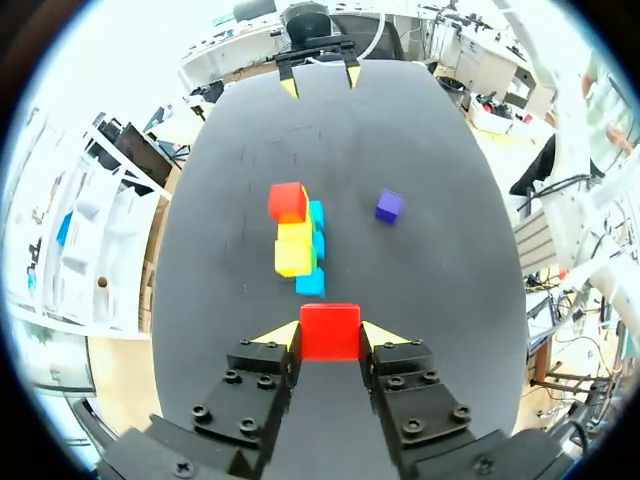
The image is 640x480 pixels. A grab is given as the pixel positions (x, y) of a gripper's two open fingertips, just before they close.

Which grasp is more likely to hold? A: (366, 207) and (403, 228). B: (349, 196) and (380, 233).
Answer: A

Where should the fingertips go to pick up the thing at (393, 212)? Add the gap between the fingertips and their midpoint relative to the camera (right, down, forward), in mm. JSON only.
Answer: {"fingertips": [[372, 203], [404, 217]], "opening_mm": 52, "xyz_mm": [86, -50, 297]}

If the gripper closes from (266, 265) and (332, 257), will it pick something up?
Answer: Yes

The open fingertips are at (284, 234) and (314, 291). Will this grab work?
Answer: No

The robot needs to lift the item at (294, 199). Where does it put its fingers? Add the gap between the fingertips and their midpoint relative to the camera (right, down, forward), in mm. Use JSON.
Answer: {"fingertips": [[262, 227], [325, 216]], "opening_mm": 68, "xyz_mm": [-38, -24, 216]}

